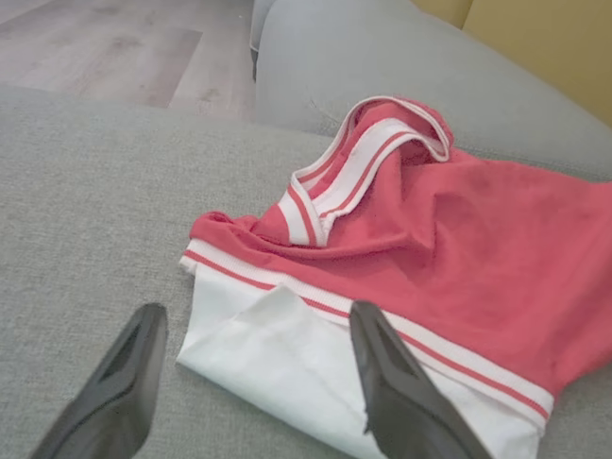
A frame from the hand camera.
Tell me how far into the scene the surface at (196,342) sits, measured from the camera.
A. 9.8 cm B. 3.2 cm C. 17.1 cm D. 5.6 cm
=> C
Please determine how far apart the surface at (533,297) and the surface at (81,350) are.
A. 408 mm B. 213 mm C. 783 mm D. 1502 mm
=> B
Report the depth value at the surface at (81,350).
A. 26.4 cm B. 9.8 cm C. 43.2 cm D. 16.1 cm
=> D
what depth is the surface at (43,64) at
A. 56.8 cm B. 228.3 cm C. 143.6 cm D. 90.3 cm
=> C
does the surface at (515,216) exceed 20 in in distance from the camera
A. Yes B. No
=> B
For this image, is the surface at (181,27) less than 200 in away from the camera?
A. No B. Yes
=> B
